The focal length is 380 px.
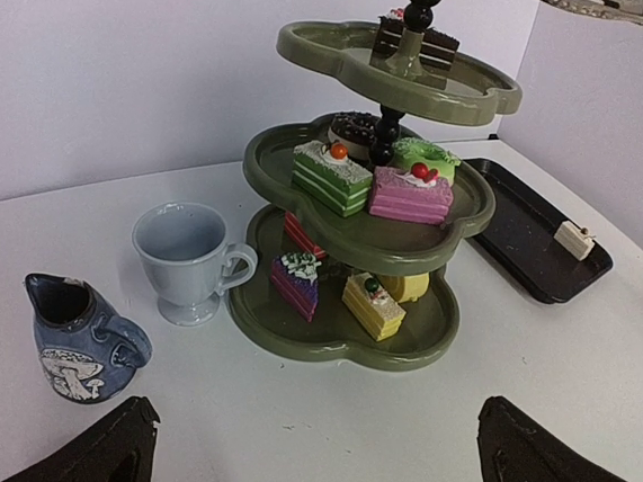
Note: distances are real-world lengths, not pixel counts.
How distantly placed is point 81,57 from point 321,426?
1.715 feet

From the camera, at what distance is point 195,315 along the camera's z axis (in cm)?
35.3

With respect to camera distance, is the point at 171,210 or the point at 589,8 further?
the point at 171,210

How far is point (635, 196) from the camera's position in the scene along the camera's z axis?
64.2cm

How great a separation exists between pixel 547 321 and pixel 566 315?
0.04 metres

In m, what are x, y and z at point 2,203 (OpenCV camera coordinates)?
(-0.476, -0.051, 0.434)

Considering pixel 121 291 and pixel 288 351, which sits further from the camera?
pixel 121 291

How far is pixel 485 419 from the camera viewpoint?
0.304ft

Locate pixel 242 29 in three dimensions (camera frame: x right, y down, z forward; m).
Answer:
(-0.114, -0.303, 0.488)

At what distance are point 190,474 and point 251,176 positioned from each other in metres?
0.24

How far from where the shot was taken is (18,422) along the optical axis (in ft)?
0.76

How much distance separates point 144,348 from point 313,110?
0.50 m

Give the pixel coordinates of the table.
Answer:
[341,437]

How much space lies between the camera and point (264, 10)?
0.48 meters

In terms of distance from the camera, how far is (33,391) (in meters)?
0.26

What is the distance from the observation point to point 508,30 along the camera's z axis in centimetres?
72.8

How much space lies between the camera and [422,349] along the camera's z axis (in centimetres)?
36.4

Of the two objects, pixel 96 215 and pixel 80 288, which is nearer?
pixel 80 288
